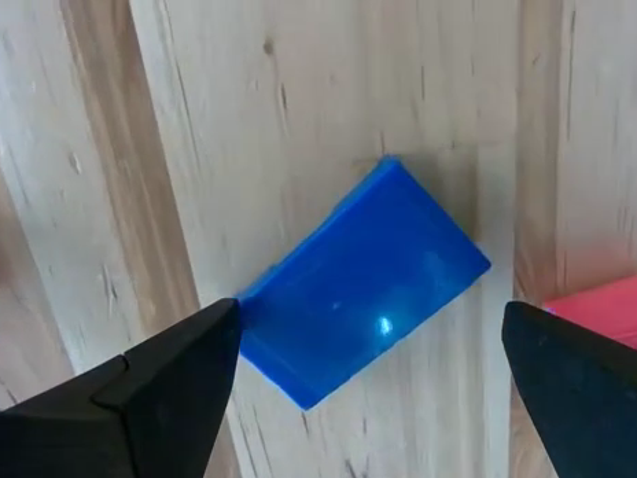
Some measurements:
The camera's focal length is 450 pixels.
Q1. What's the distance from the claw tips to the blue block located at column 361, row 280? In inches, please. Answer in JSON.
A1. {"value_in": 0.5}

